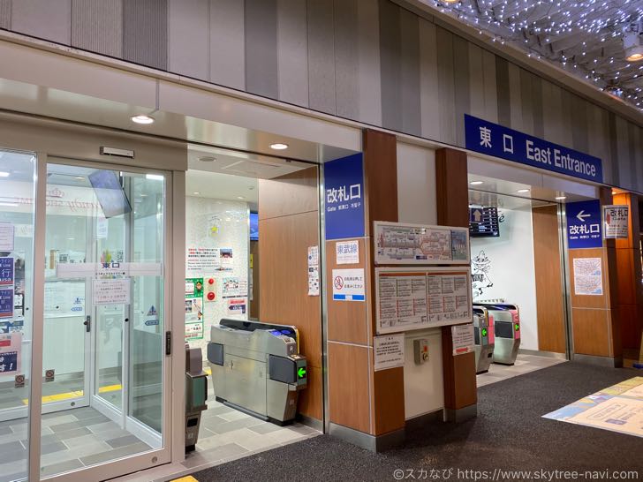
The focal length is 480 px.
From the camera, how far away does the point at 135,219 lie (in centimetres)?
384

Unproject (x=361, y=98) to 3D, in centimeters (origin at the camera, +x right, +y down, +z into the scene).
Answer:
(35, -125, 416)

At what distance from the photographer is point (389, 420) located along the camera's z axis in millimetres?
4027

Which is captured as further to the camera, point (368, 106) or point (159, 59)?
point (368, 106)

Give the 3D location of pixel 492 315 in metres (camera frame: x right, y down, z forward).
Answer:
(2.58, 1.13, 7.19)

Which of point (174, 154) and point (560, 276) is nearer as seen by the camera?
point (174, 154)

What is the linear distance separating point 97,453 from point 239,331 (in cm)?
194

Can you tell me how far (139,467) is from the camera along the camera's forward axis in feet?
11.6

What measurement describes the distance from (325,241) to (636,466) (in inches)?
118

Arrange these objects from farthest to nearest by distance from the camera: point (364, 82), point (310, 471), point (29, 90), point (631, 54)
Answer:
point (631, 54), point (364, 82), point (310, 471), point (29, 90)

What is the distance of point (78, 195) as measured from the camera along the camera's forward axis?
140 inches

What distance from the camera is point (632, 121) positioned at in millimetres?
8180

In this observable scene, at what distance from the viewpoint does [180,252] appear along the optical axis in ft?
12.4

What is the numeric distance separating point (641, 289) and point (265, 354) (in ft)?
22.4

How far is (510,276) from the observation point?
8.50m

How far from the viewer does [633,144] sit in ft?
26.9

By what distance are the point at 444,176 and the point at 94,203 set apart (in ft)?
10.6

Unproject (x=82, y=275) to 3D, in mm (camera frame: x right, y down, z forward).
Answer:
(-1712, 250, 3406)

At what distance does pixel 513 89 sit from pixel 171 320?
4.78 m

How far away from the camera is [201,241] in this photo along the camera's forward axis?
7.38 meters

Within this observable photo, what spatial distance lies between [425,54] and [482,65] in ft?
3.36

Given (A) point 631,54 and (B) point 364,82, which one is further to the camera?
(A) point 631,54

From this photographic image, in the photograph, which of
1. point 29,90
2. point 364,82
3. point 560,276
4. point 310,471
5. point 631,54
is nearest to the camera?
point 29,90
